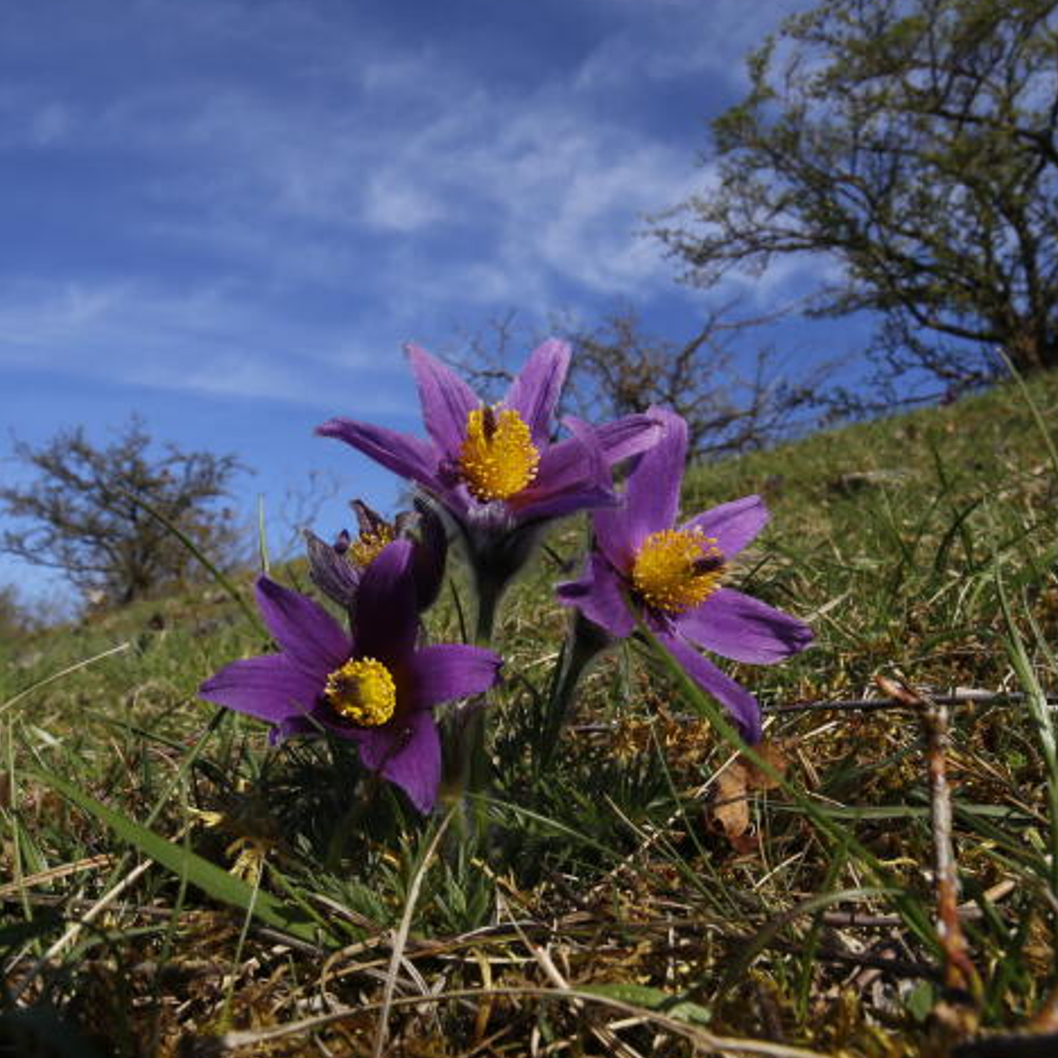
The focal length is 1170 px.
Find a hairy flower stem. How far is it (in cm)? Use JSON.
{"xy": [568, 681], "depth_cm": 26.3}
